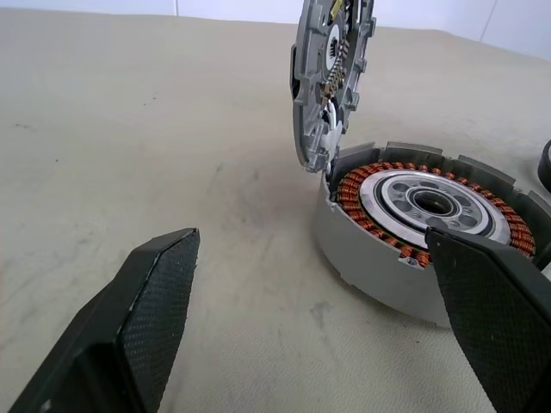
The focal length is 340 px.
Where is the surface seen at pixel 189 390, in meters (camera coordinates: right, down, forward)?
(-0.024, 0.053, 0.098)

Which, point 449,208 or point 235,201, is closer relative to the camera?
point 449,208

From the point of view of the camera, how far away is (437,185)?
15.6cm

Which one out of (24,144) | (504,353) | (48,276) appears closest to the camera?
(504,353)

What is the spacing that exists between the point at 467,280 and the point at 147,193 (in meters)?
0.145

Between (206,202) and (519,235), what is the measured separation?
13.6 cm

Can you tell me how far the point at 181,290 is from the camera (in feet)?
0.288

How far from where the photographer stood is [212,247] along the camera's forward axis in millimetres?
145

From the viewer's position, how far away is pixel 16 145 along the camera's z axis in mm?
199

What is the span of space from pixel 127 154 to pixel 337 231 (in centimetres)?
13.9

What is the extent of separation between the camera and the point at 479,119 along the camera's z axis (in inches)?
11.73

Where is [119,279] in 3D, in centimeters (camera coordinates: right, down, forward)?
(-3.1, 1.4, 6.8)

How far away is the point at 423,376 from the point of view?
106mm

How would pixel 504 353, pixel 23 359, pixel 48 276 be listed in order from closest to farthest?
pixel 504 353, pixel 23 359, pixel 48 276

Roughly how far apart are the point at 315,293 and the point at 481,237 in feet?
0.209

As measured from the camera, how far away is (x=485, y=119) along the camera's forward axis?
0.299 metres

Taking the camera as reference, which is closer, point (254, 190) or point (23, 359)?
point (23, 359)

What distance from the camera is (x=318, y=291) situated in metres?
0.131

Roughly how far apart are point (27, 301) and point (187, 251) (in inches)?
2.69

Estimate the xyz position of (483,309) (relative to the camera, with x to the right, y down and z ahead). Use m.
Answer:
(0.046, 0.022, 0.074)

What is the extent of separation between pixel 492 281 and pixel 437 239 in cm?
2.5

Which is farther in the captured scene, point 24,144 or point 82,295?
point 24,144

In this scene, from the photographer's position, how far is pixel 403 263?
10.7 centimetres
